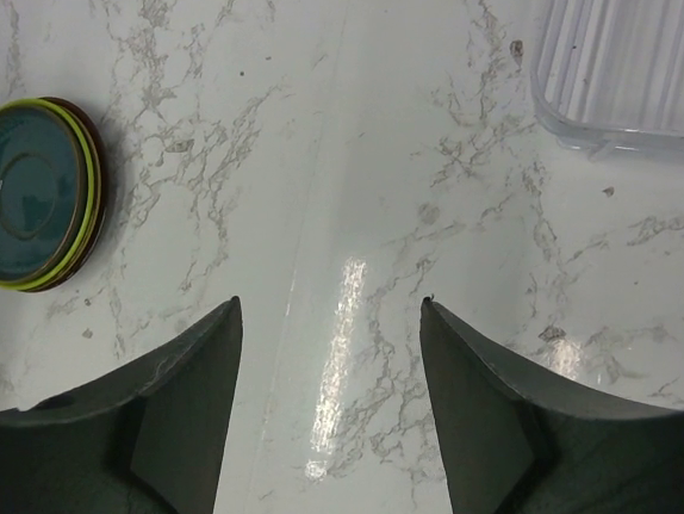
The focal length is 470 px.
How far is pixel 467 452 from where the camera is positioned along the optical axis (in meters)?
0.100

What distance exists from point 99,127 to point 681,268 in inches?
16.23

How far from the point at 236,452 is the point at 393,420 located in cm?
11.5

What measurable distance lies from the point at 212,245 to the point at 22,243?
0.529 ft

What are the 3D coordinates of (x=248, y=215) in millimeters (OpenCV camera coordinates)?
(-65, -29, 323)

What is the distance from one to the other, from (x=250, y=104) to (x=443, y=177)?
147mm

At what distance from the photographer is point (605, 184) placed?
249mm

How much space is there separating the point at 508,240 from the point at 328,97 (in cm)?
14.7

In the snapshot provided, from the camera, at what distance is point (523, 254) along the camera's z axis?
10.29 inches

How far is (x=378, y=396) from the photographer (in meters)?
0.286

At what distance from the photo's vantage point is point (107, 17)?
379mm

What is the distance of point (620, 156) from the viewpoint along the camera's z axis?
24.7 cm

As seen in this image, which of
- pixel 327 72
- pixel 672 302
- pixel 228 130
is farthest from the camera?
pixel 228 130

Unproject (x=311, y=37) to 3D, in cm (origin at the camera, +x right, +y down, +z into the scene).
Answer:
(-2.1, -14.9, 31.3)

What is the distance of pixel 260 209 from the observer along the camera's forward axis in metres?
0.320

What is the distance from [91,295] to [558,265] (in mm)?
341

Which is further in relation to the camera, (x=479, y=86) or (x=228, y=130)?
(x=228, y=130)

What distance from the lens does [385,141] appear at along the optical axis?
29.2 centimetres

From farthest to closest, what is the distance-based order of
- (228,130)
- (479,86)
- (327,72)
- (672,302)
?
(228,130)
(327,72)
(479,86)
(672,302)

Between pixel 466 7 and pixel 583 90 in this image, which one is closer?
pixel 583 90

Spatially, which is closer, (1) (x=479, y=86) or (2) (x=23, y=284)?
(1) (x=479, y=86)

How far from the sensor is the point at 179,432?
0.298 feet

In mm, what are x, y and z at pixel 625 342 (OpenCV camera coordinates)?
(147, 45, 243)
